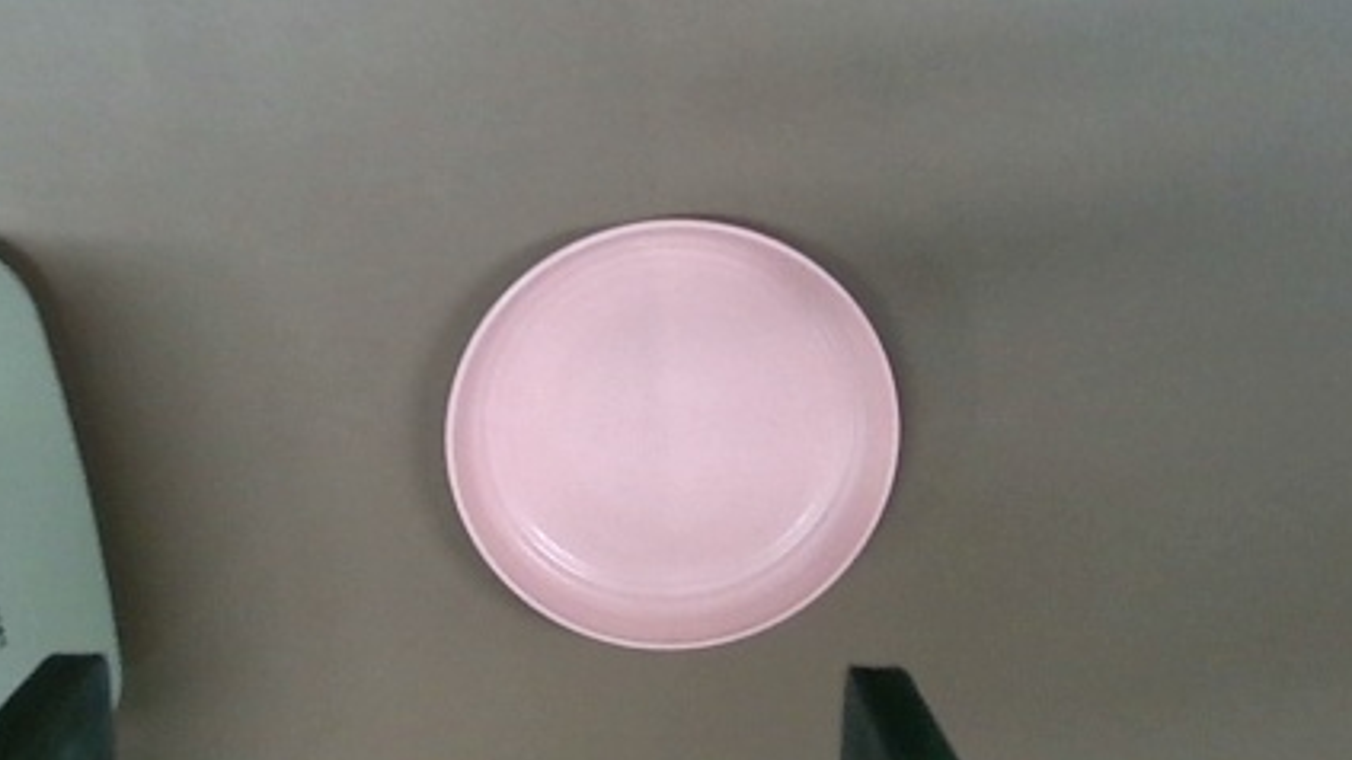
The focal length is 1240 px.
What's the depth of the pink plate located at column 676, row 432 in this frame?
22.2 in
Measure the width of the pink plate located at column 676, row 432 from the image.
8.0 in
